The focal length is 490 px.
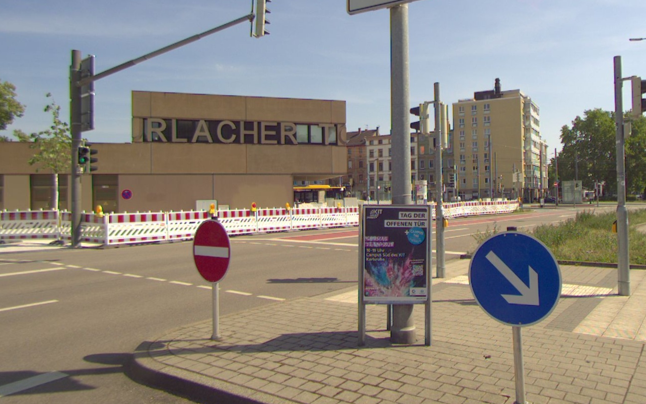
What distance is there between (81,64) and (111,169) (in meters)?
13.5

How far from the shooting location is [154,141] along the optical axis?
29.6 metres

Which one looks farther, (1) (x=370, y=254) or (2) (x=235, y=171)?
(2) (x=235, y=171)

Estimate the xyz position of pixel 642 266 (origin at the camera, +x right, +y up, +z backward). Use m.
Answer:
(6.34, -1.23, -9.21)

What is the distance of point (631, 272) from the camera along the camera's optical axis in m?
8.46

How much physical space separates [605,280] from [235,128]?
84.4ft

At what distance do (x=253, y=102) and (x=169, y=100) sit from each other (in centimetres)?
484

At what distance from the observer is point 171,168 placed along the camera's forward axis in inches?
1175

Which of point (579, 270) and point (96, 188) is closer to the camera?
point (579, 270)

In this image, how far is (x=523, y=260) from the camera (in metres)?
10.2

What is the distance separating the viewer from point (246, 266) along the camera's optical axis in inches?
397

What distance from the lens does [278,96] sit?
1228 inches

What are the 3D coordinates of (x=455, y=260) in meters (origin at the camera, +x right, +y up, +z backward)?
(2.88, -1.22, -10.43)

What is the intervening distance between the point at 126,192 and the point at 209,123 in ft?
19.9

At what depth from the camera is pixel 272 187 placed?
102 feet

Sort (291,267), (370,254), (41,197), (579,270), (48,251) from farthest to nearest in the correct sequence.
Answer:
(41,197), (48,251), (291,267), (579,270), (370,254)

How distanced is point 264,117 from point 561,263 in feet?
78.2

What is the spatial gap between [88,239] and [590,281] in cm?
1558

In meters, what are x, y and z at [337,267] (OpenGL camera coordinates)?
(0.32, -1.28, -10.10)

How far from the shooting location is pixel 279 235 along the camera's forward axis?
55.2ft

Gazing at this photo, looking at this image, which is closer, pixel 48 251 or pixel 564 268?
pixel 564 268

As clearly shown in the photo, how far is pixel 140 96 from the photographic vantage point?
29413 millimetres

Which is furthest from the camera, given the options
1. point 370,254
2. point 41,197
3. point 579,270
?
point 41,197
